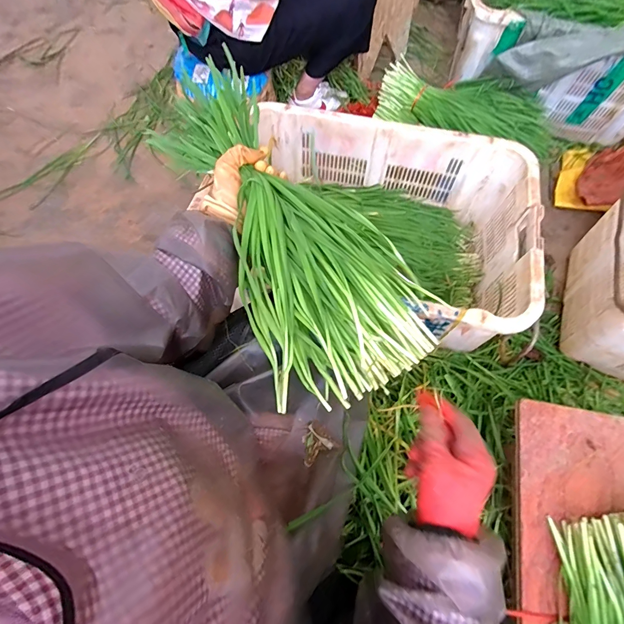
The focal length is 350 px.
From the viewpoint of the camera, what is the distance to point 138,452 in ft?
0.786

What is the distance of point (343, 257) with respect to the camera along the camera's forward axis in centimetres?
40.6

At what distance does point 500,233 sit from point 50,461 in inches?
35.97

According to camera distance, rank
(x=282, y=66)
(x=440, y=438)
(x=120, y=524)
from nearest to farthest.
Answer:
1. (x=120, y=524)
2. (x=440, y=438)
3. (x=282, y=66)

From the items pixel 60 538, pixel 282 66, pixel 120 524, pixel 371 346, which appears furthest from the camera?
pixel 282 66

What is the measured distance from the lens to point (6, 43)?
1.445 metres

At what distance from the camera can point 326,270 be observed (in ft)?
1.298

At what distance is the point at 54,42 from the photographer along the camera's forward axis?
140.7 centimetres

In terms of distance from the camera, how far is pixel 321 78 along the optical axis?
117.3 centimetres

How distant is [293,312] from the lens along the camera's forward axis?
1.368ft

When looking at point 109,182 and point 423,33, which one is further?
point 423,33

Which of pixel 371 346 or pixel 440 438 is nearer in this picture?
pixel 440 438

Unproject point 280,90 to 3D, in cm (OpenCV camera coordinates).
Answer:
(-11.0, -77.2, 122.5)

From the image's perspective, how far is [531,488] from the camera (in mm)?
484

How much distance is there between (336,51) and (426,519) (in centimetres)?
124.5

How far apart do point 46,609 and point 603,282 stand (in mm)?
1068

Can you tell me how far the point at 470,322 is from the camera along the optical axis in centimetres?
58.6

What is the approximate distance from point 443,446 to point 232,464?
0.673ft

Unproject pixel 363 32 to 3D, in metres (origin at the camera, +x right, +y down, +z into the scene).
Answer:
(0.154, -0.830, 1.044)

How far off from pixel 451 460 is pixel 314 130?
31.15 inches

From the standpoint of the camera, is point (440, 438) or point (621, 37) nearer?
point (440, 438)

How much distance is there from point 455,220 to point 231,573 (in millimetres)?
959

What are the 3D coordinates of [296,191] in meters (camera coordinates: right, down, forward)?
(-0.020, -0.157, 0.459)
